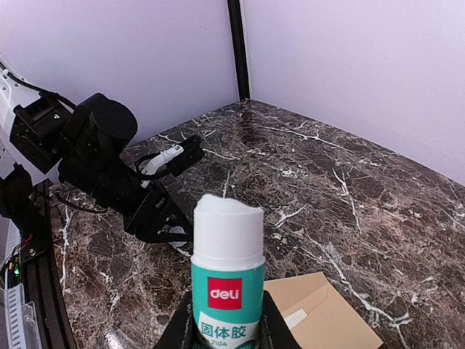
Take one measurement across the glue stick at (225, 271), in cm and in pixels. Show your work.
Actual size: about 2.2 cm
Endpoints: (192, 270), (264, 274)
Apparent size = sqrt((264 - 192)^2 + (274 - 270)^2) = 72 px
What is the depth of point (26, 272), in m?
0.333
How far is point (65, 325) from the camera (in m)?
0.257
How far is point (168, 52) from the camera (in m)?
0.670
